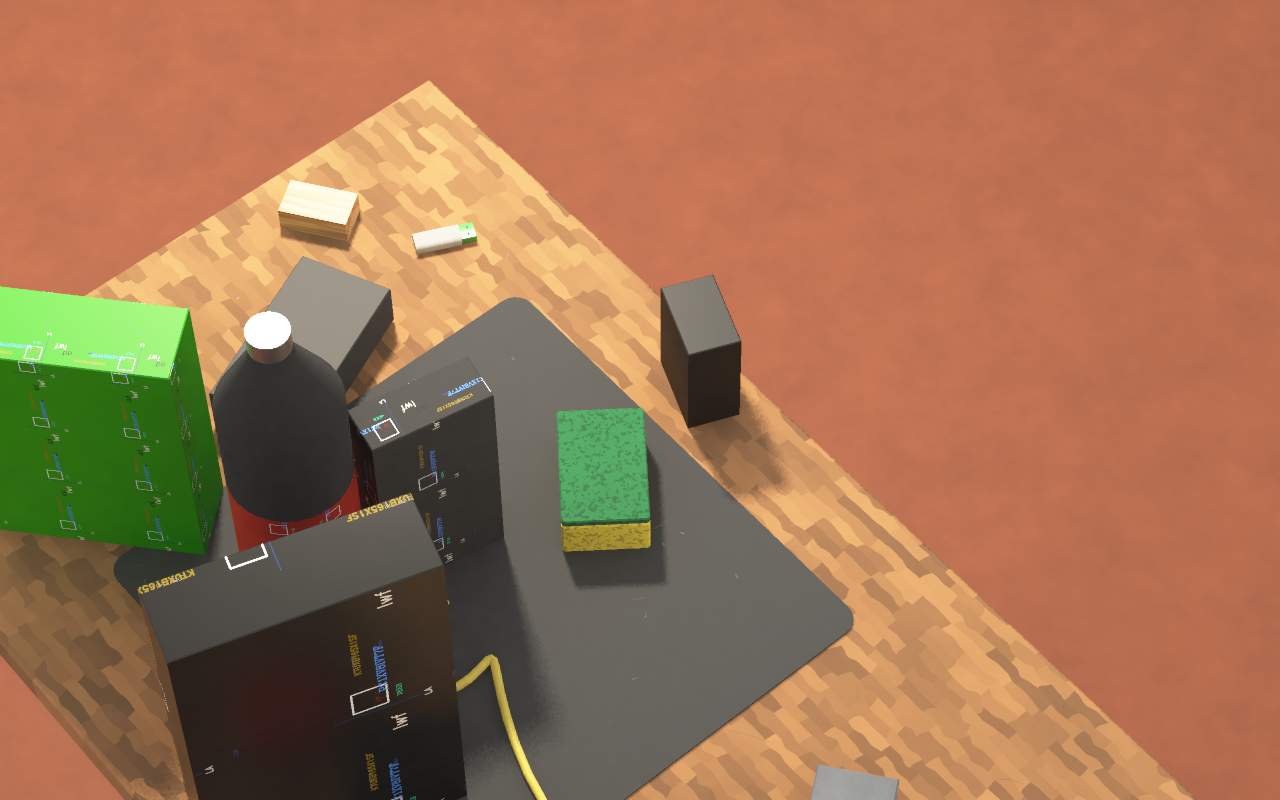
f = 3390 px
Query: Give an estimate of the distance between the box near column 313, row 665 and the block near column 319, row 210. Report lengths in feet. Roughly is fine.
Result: 2 ft.
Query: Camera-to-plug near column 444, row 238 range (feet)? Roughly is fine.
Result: 9 ft.
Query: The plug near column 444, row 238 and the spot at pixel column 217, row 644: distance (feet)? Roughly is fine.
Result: 2 ft.
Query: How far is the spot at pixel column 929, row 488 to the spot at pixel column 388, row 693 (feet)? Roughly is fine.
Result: 4 ft.
